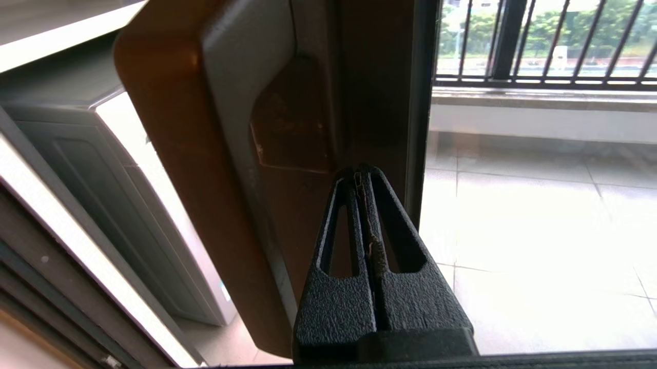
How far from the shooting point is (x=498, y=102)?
62.38 inches

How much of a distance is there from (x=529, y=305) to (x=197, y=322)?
1114 mm

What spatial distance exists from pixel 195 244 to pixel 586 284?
1283mm

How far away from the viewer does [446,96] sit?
5.372ft

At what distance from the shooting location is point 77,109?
1.921 feet

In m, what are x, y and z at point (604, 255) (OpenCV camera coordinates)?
(1.017, 0.268, 1.209)

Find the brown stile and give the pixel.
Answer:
[374,76]

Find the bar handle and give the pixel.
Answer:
[174, 154]

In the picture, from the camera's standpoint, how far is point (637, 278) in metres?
1.133

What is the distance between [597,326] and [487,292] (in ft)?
1.050

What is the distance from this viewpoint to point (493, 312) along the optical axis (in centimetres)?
108.4

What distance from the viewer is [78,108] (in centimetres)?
58.4

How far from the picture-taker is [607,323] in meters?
1.024

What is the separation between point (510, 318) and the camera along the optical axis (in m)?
1.065

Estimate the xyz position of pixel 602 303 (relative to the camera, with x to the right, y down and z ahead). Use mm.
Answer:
(901, 394, 1076)
